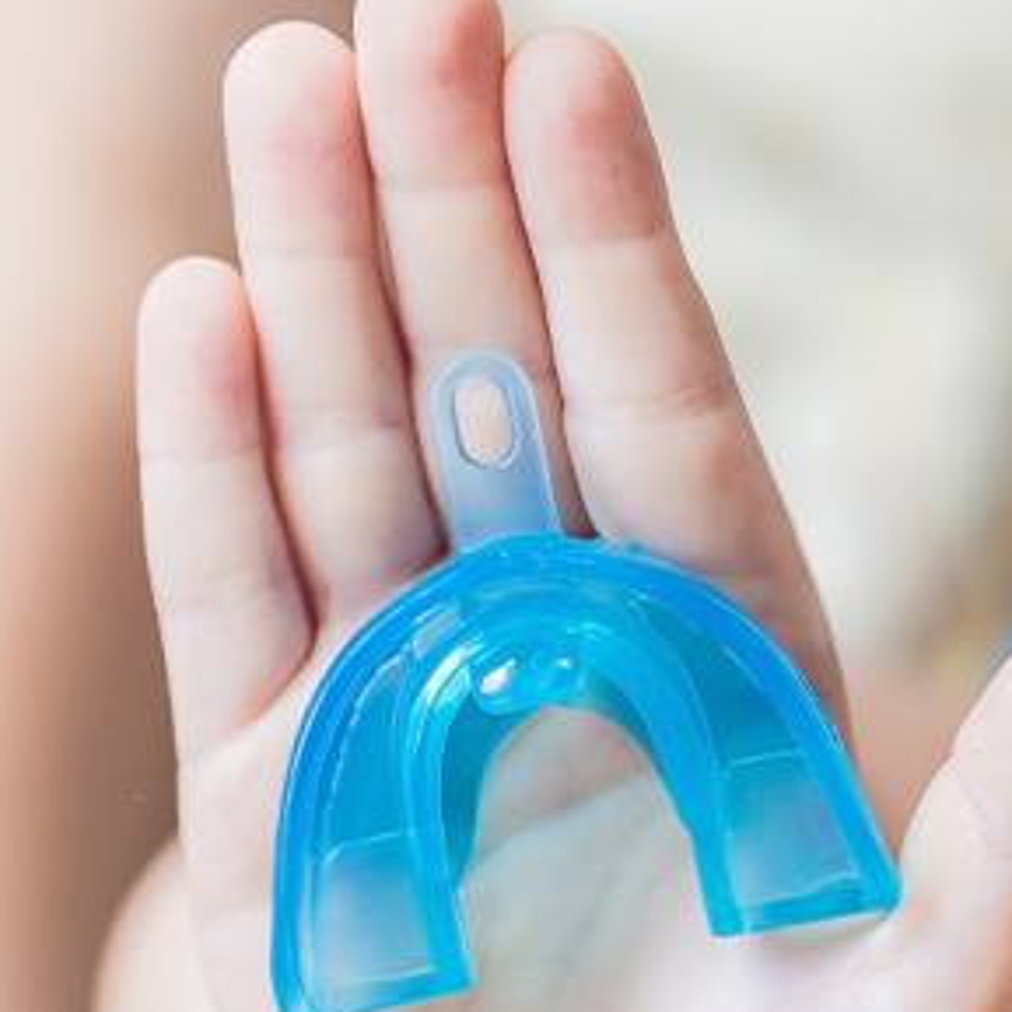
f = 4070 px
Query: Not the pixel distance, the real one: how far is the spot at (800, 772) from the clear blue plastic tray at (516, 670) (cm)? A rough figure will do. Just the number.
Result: 3
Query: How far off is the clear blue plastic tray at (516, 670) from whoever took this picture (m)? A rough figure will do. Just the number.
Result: 0.39
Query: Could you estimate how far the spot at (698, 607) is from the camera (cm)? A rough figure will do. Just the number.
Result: 38
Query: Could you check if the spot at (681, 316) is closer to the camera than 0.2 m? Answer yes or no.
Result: No.
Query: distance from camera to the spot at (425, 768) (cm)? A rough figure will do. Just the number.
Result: 39
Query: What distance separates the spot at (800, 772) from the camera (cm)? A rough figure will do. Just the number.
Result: 38
